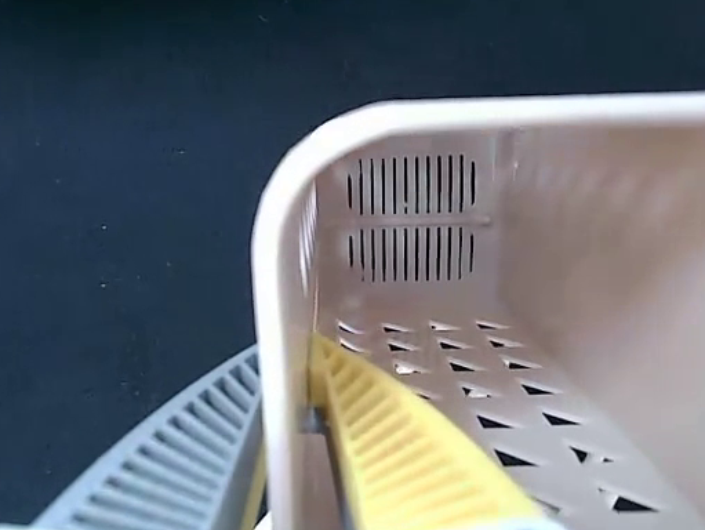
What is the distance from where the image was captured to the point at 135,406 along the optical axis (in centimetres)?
21.0

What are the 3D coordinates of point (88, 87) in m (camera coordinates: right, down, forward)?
(-0.088, -0.059, 0.206)

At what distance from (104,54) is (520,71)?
0.473 feet

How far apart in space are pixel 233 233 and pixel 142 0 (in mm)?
85

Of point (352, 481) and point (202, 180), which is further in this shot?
point (202, 180)

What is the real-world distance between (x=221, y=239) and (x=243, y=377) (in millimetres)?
100

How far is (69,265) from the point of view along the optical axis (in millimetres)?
206

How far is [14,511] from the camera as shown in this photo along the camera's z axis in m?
0.207

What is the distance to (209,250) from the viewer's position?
21.0 centimetres

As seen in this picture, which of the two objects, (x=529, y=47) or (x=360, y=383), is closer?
(x=360, y=383)

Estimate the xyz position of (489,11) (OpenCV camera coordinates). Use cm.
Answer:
(4.8, -9.0, 22.3)

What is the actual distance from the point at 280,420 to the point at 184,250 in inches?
4.89

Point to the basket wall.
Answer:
(282, 271)

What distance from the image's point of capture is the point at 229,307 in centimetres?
21.2

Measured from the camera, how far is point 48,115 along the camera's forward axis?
0.205 meters

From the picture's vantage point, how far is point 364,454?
9.6cm

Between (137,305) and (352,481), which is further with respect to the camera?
(137,305)

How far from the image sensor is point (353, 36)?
0.713 feet
